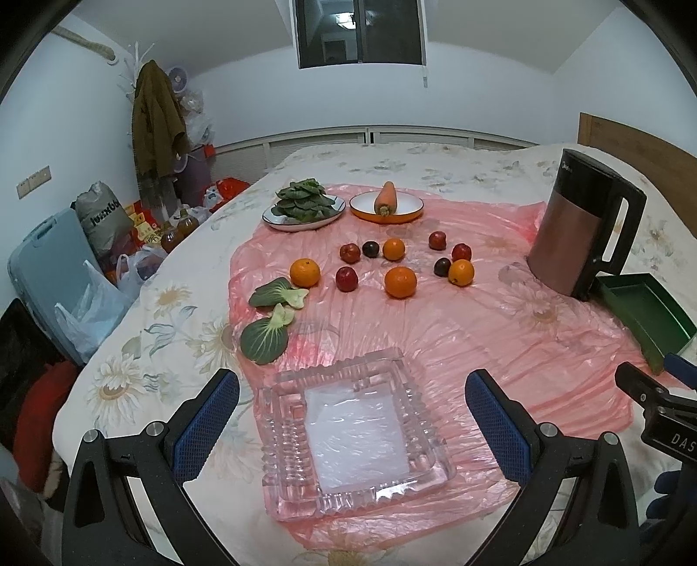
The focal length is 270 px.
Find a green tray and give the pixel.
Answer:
(649,314)

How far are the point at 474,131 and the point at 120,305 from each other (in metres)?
2.53

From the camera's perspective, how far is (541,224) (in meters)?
0.39

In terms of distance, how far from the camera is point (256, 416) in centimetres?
23.5

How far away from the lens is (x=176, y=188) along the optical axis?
1.65 m

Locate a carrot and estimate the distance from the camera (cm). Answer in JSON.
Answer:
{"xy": [387, 205], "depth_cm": 52.7}

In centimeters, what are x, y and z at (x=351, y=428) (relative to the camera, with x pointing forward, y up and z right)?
(22.9, -12.6, 0.1)

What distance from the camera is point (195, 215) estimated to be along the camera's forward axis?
150.8 centimetres

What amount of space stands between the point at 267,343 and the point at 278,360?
0.03 metres

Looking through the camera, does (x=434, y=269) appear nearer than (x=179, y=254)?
Yes

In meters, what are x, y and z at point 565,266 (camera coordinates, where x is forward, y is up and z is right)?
(0.345, 0.046, 0.367)

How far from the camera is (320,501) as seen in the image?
0.16 meters

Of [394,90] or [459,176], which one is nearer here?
[459,176]

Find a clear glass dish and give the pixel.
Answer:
[349,436]

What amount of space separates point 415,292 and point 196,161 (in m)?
2.13

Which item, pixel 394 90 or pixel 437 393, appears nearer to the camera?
pixel 437 393

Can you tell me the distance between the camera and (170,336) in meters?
0.32

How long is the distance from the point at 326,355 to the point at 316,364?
16 millimetres

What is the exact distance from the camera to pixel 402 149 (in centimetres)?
120.6

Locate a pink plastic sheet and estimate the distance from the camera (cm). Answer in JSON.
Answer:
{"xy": [458, 314], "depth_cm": 32.2}

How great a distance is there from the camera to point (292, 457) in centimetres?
20.4
